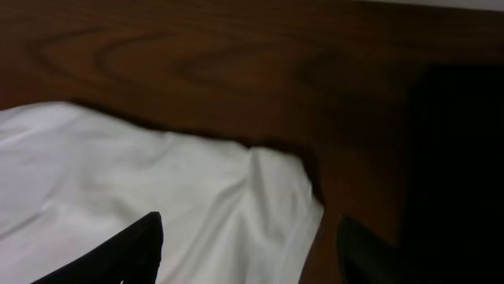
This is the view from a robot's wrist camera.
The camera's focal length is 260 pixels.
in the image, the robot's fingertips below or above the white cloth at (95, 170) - below
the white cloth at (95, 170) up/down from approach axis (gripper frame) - 7 centimeters down
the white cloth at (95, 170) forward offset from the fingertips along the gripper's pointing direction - 16 centimeters
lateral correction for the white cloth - 17 centimeters left
